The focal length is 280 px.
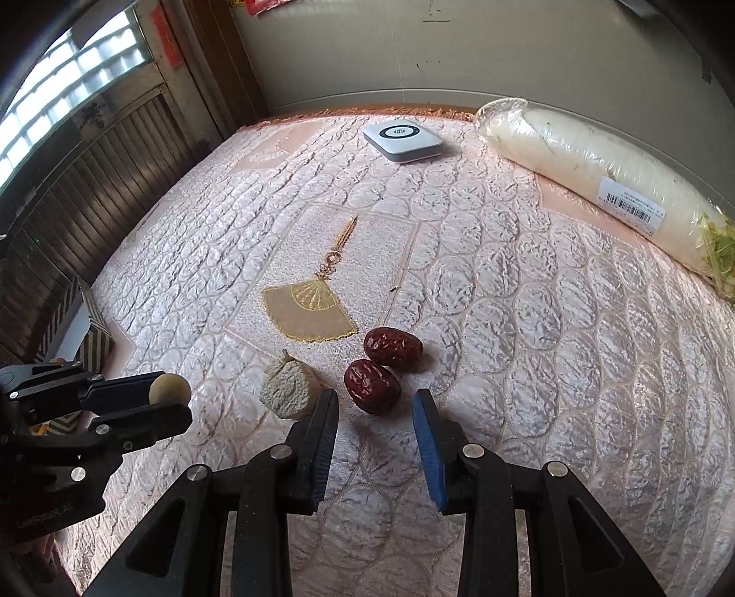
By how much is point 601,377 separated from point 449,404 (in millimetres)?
89

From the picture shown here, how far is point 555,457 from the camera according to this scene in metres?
0.102

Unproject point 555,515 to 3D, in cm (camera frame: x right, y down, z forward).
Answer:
(4.6, 4.7, 4.7)

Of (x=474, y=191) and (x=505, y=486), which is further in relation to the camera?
(x=474, y=191)

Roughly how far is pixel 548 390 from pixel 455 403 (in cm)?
5.0

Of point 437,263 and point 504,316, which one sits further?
point 437,263

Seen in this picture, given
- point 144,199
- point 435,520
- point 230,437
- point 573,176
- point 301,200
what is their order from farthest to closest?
1. point 144,199
2. point 301,200
3. point 573,176
4. point 230,437
5. point 435,520

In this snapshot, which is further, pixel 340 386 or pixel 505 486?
pixel 340 386

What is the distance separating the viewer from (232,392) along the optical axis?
0.152m

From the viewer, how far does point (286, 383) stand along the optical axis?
13.1 cm

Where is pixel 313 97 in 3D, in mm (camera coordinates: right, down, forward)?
(-133, -549, 506)

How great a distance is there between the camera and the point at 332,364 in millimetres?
150

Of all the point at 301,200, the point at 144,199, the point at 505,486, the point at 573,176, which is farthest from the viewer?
the point at 144,199

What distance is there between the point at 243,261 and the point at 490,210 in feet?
0.649

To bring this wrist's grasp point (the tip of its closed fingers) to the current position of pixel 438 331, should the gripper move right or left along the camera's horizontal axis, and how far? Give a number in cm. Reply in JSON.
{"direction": "right", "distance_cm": 3.6}

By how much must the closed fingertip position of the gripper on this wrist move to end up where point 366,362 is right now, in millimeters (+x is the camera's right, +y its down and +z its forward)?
(-3, -20, 1)

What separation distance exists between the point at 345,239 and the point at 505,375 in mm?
140

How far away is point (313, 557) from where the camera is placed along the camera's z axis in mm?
99

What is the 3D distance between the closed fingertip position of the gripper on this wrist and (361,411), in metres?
0.009

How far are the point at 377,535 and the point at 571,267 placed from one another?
0.193 metres

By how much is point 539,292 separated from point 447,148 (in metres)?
0.191

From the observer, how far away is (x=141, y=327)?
0.655ft

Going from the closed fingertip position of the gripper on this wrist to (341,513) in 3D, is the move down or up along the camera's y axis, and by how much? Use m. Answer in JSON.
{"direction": "down", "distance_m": 0.051}

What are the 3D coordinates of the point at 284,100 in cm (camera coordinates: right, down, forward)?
(-21.9, -57.6, 53.1)

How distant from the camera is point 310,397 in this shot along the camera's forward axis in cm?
12.8

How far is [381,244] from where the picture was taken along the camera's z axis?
0.188 m

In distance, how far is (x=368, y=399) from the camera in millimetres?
120
